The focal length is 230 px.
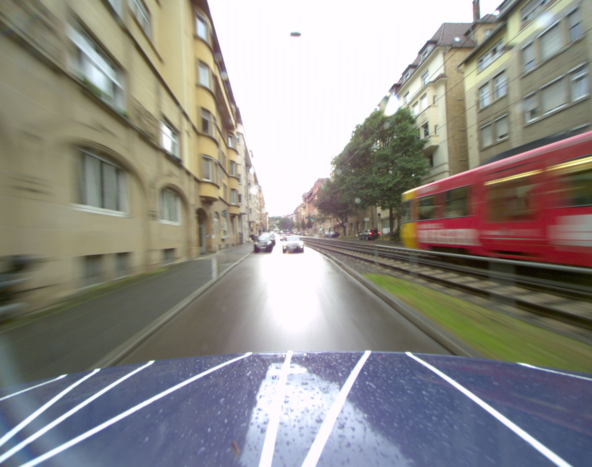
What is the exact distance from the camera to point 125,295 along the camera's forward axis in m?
6.00

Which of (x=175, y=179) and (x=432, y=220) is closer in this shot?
(x=432, y=220)

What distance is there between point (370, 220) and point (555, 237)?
128 feet

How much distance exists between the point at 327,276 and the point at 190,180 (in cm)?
989

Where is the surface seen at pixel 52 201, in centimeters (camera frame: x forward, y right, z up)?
(492, -533, 69)

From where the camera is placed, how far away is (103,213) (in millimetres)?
7000

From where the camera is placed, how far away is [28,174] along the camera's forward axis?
4.32m

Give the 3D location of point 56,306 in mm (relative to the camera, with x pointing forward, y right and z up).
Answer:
(4886, -5229, -1603)

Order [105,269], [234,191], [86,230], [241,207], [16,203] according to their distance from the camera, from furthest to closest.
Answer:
[241,207]
[234,191]
[105,269]
[86,230]
[16,203]

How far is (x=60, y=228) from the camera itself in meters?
5.07

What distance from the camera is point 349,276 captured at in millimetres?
8163

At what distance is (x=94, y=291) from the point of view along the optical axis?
19.6ft

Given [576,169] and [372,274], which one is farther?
[372,274]

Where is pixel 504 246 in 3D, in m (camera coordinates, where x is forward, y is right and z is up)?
(7.02, 6.18, -0.39)

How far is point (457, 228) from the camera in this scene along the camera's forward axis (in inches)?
344

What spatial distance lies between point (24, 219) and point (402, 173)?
83.2 feet

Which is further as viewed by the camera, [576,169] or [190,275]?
[190,275]

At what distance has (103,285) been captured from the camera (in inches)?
249

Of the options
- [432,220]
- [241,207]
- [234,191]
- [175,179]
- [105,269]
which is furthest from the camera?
[241,207]

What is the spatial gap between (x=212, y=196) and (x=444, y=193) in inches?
518

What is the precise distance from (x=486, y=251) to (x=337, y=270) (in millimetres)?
5014

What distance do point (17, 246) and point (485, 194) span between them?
48.8 feet

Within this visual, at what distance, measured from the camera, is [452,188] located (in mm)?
8975
